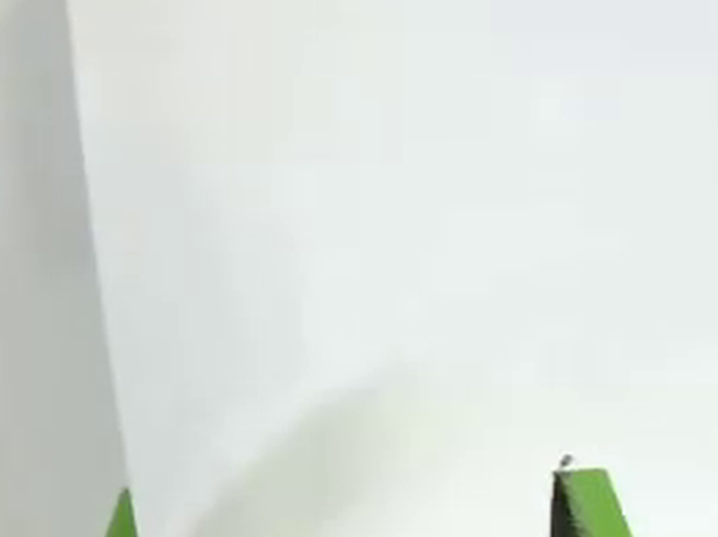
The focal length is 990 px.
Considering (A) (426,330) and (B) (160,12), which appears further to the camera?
(A) (426,330)

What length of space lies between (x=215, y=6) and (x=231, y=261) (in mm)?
49

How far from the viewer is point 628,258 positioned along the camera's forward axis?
0.766ft

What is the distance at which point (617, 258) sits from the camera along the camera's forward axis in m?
0.232

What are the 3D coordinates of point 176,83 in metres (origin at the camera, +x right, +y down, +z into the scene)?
(-0.034, -0.034, 0.180)

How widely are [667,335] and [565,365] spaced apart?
0.103ft

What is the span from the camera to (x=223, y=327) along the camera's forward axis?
19.0 centimetres

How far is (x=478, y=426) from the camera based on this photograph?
0.726 ft

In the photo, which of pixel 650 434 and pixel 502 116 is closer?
pixel 502 116

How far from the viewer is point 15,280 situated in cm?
17.8

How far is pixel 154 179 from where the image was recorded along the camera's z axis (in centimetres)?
18.1

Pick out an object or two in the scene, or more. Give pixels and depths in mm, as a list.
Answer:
- top sheet (456, 102): 210 mm

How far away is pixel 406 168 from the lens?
0.679ft

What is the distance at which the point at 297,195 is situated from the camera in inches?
7.74

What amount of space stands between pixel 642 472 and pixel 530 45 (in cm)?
11.2

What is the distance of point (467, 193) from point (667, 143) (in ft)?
0.188

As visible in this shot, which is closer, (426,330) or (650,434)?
(426,330)

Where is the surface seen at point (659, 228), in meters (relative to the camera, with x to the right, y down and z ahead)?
(0.074, -0.009, 0.236)
